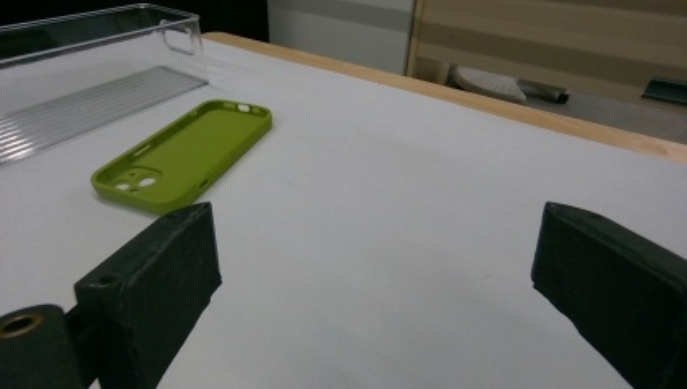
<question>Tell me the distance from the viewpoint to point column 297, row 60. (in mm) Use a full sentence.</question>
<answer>Relative to the camera, point column 297, row 60 sits at a depth of 542 mm.</answer>
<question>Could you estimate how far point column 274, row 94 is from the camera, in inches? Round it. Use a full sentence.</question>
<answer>The depth of point column 274, row 94 is 16 in.</answer>
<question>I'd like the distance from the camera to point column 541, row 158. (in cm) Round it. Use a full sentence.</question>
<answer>The camera is separated from point column 541, row 158 by 31 cm.</answer>
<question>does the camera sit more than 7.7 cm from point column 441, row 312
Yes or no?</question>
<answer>yes</answer>
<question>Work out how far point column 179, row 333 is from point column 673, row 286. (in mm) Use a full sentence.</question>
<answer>Point column 673, row 286 lies at a distance from point column 179, row 333 of about 94 mm.</answer>
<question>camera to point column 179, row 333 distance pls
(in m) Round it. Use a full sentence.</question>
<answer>Point column 179, row 333 is at a depth of 0.07 m.</answer>
